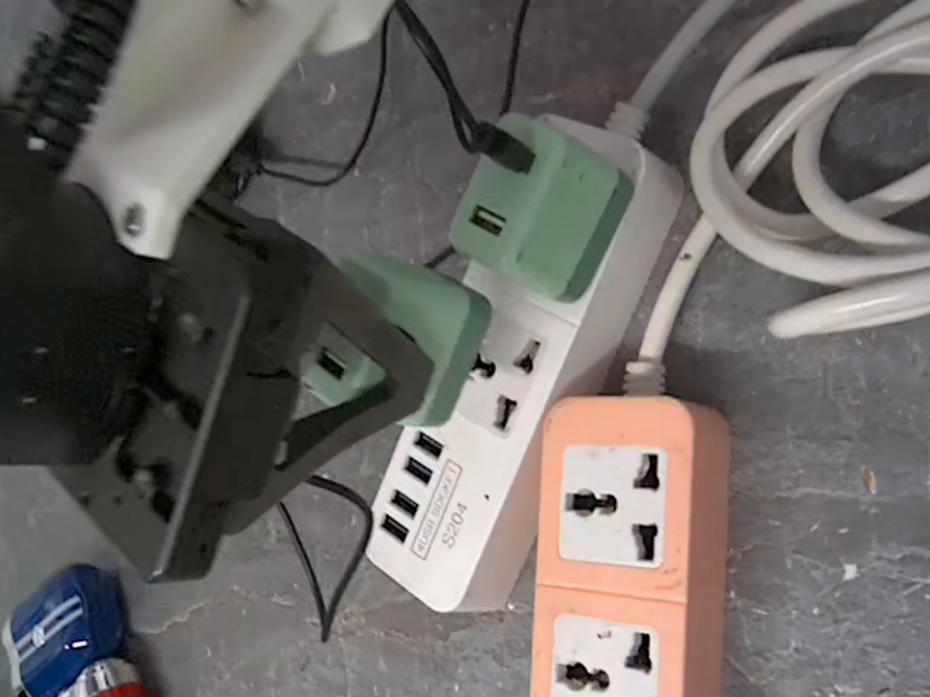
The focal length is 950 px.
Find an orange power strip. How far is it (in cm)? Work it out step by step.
Pixel: (619, 682)
Edges: (534, 687), (720, 696)
Apparent size = √((720 - 534)² + (696 - 687)²) = 186 px
True size ≈ 5.4 cm
Depth = focal length · true size / apparent size = 950 · 5.4 / 186 = 27.6 cm
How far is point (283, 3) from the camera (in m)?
0.197
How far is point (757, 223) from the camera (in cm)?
28.5
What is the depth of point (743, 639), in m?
0.291
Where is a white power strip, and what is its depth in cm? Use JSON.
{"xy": [491, 489], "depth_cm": 31.9}
